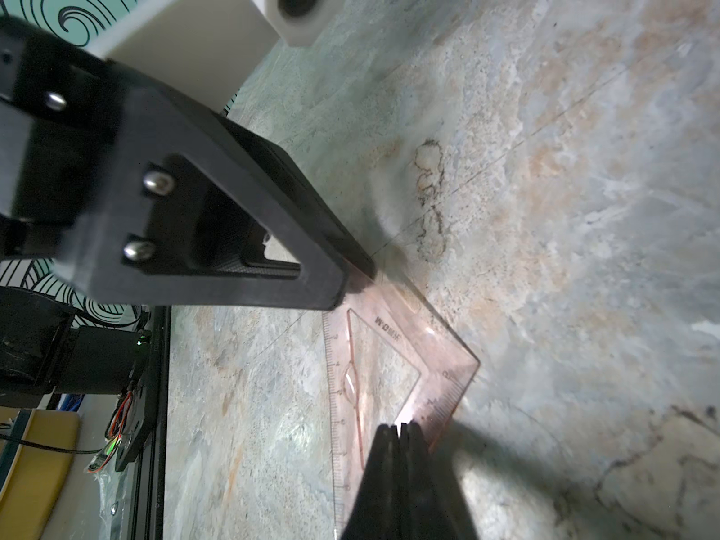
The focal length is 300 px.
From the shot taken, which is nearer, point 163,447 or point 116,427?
point 163,447

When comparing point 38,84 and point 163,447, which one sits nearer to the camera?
point 38,84

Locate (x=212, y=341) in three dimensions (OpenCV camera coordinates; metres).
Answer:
(-0.114, 0.052, 0.253)

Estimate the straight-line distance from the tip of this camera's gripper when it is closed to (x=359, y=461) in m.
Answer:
0.03

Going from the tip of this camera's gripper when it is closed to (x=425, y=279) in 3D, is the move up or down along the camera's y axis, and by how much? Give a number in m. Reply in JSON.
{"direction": "up", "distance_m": 0.047}

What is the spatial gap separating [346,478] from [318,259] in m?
0.08

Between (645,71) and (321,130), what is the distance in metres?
0.17

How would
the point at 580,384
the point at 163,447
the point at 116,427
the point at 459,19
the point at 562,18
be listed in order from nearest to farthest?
1. the point at 580,384
2. the point at 562,18
3. the point at 459,19
4. the point at 163,447
5. the point at 116,427

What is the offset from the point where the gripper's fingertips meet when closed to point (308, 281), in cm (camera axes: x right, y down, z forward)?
(-2.9, -4.6, 1.6)

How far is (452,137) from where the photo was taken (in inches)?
4.63

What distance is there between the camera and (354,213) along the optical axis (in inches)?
6.05

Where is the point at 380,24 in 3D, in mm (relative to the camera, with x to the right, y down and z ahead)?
(13, -141, 184)

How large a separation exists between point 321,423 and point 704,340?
0.13m

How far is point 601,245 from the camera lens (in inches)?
2.82

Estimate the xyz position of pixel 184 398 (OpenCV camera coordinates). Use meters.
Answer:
(-0.142, 0.098, 0.268)

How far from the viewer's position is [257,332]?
0.20 meters

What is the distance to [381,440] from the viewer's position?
0.09 meters

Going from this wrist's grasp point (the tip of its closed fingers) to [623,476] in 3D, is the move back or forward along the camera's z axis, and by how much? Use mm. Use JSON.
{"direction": "back", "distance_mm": 36}

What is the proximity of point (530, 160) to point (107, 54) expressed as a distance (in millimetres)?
137

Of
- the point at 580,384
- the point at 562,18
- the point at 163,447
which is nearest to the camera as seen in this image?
the point at 580,384

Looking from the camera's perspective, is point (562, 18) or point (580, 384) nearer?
point (580, 384)

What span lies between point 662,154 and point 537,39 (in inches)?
2.38

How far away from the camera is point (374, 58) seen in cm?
17.8

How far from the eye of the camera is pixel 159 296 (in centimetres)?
11.0

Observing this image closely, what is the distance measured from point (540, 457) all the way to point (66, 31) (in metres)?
0.69

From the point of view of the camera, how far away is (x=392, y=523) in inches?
2.49

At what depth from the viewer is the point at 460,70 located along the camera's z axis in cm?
12.3
